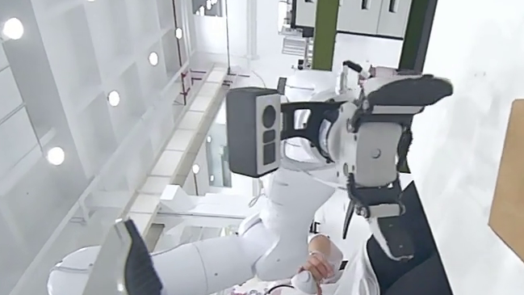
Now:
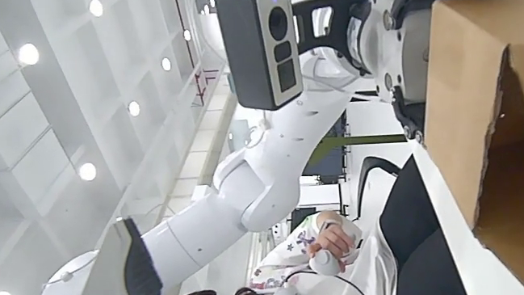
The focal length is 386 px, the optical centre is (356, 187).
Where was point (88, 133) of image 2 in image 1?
[62, 117]
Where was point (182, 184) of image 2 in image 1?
[153, 181]
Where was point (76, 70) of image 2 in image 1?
[60, 52]
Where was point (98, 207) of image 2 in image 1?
[62, 194]
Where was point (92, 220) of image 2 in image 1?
[53, 206]
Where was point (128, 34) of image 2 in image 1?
[119, 23]
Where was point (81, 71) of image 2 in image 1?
[64, 53]
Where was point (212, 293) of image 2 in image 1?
out of view
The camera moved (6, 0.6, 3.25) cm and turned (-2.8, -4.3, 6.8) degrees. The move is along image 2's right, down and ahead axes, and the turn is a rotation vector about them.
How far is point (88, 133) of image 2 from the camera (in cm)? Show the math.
Same point in image 1: (62, 117)
Lens distortion: too large to triangulate
Depth ~ 461.4 cm
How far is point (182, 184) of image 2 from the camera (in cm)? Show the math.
Same point in image 1: (153, 181)
Lens distortion: small
Without the rotation = (153, 181) rotated by (2.8, 4.3, -6.8) degrees = (188, 184)
Parallax in x = 188 - 182 = 6 px, too small to triangulate
Depth ~ 600.4 cm
